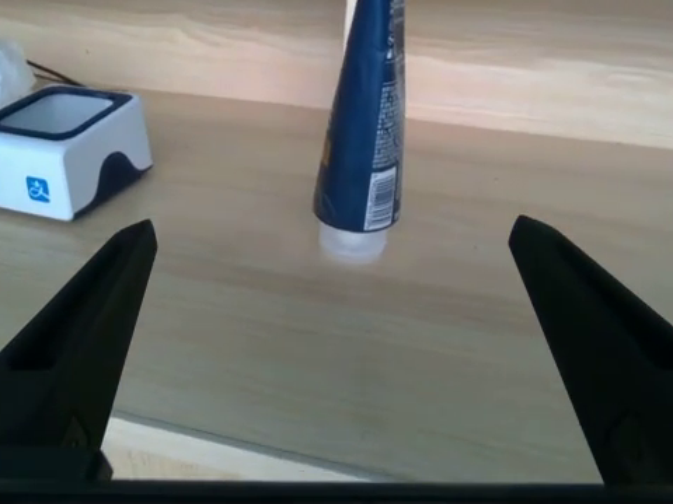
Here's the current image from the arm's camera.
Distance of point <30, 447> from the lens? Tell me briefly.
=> Looking through the camera, point <30, 447> is about 2.4 in away.
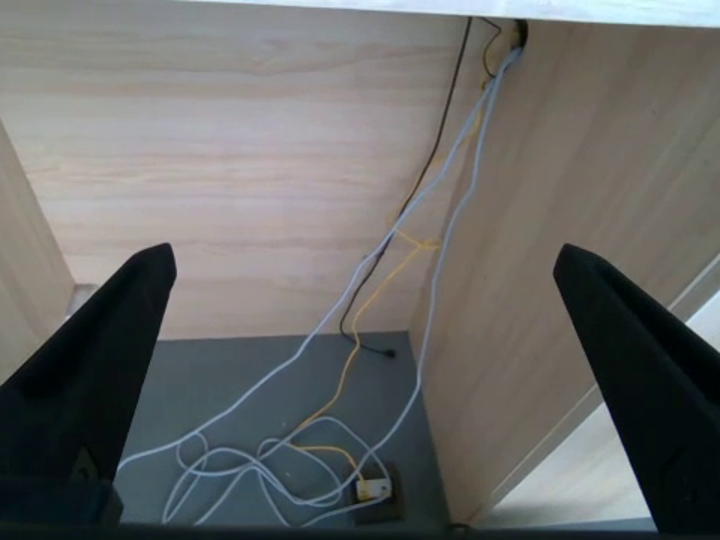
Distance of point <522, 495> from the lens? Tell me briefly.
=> Looking through the camera, point <522, 495> is about 29.6 in away.
